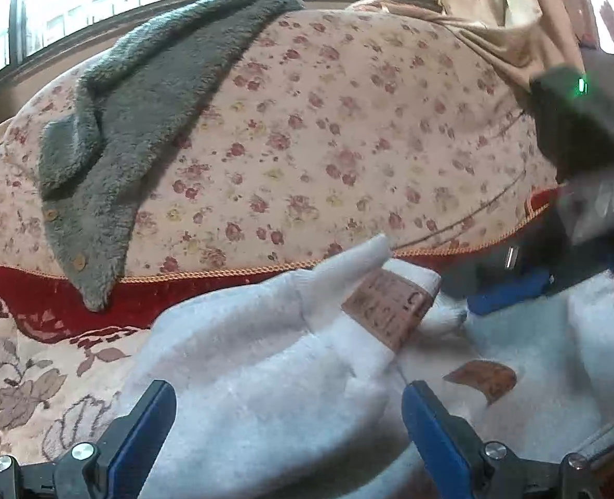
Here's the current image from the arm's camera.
1. what depth is the spot at pixel (54, 115) at
17.7 inches
2. Which lies at a shorter distance from the camera: the spot at pixel (99, 216) or the spot at pixel (320, 383)?
the spot at pixel (320, 383)
3. Tell me how far into the scene the spot at pixel (402, 268) sits, measured from the camera.
7.1 inches
4. depth check: the spot at pixel (445, 122) vs the spot at pixel (210, 75), which is farther
the spot at pixel (445, 122)
5. Say whether the spot at pixel (348, 356) is located less than 3 inches from the camera that shot this.
no
